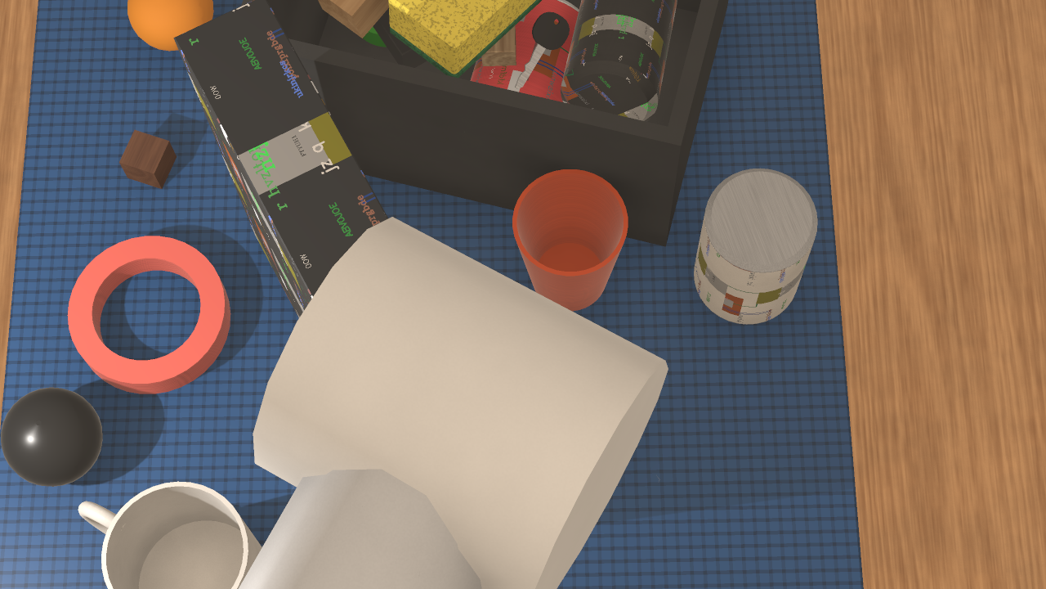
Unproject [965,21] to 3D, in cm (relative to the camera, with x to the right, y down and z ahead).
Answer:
(55.1, -33.9, 225.0)

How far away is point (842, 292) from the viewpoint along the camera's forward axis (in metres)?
2.128

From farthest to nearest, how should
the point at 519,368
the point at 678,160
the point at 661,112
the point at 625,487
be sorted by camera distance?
the point at 661,112 > the point at 625,487 > the point at 678,160 > the point at 519,368

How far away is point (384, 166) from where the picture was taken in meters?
1.296

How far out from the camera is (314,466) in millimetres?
616

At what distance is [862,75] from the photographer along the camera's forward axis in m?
2.227

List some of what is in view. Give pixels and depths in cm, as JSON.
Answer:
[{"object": "cube", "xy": [148, 159], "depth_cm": 129.8}, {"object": "key", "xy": [544, 40], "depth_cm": 125.2}]

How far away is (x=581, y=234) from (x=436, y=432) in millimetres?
694

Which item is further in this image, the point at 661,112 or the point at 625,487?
the point at 661,112

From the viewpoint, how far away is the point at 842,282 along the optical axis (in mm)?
2133

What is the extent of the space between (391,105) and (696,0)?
0.277 m

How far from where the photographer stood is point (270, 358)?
127.3 cm

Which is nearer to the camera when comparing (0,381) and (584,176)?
(584,176)

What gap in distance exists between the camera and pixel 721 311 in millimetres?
1261

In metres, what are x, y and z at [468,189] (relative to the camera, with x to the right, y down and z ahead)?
(-0.039, -0.075, 1.295)

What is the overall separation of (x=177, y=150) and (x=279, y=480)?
0.264 metres

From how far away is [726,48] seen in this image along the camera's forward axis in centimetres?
135.1

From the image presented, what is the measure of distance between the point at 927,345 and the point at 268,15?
125.5 cm
